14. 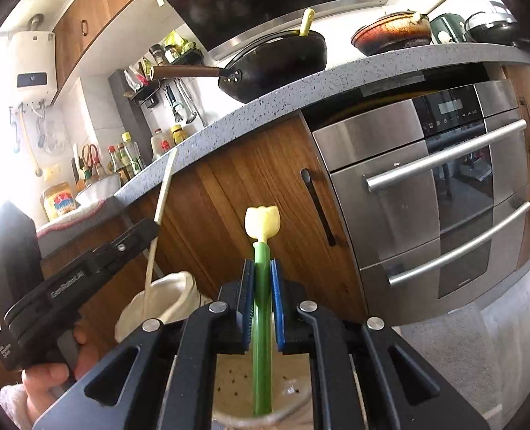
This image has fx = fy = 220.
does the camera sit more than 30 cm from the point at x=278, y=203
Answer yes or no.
Yes
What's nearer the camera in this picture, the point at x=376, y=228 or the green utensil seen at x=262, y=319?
The green utensil seen at x=262, y=319
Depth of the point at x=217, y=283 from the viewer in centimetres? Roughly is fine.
49 cm
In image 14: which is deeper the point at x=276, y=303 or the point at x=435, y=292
The point at x=435, y=292
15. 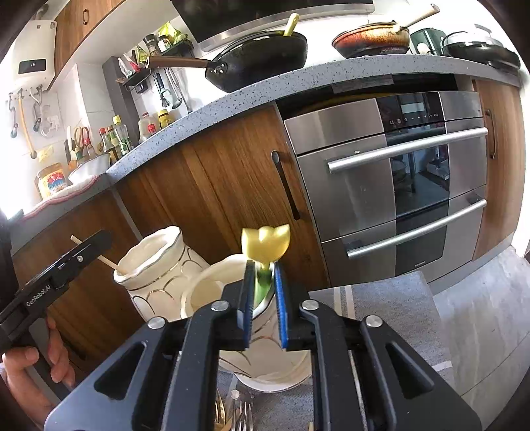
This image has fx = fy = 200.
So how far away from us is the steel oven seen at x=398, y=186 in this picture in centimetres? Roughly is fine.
38 cm
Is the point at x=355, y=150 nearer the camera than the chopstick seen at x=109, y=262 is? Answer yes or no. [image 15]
No
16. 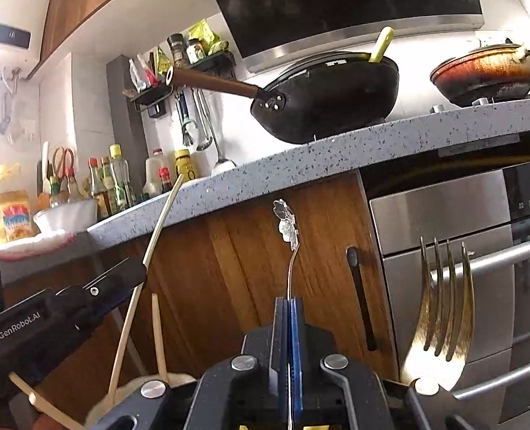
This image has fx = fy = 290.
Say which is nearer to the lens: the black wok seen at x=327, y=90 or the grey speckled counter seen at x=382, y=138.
The grey speckled counter
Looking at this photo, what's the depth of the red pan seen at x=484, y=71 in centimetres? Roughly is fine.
43 cm
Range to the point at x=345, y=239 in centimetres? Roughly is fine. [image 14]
38 cm
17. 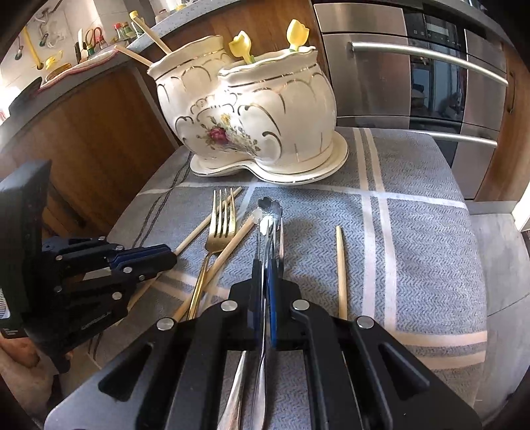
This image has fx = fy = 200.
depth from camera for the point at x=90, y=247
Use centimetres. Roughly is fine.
14 cm
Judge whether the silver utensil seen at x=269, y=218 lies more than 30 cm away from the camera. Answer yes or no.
No
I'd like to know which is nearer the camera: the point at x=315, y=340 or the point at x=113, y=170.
The point at x=315, y=340
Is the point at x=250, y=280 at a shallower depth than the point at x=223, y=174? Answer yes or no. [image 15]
Yes
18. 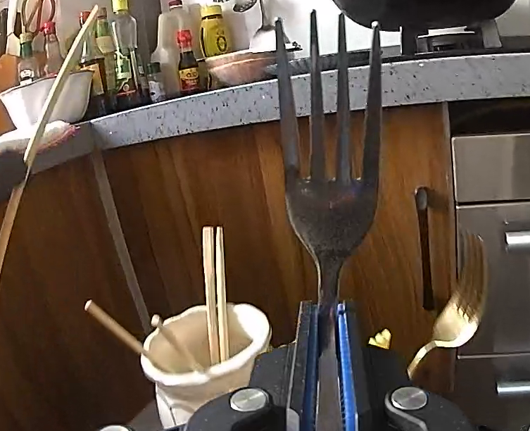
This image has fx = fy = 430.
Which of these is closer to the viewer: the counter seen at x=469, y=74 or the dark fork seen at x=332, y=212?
The dark fork
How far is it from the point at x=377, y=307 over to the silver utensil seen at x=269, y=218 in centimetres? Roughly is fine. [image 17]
9 cm
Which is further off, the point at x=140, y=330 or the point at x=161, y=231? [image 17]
The point at x=161, y=231
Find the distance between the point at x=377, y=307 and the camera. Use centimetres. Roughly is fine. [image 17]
10 cm
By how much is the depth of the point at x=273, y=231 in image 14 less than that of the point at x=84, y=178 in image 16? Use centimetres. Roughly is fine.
66 cm
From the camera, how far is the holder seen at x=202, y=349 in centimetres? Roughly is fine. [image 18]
29 cm
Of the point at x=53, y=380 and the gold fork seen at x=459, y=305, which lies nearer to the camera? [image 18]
The gold fork seen at x=459, y=305
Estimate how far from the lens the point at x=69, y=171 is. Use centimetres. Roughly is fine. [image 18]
55 cm
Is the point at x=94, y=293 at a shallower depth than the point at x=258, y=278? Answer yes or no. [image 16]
Yes
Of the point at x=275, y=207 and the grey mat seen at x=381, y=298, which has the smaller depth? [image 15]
The grey mat seen at x=381, y=298
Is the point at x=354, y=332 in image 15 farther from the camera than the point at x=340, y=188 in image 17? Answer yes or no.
No
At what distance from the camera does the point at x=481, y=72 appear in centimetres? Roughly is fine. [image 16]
44 cm
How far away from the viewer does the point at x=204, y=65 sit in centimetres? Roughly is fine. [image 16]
87 cm
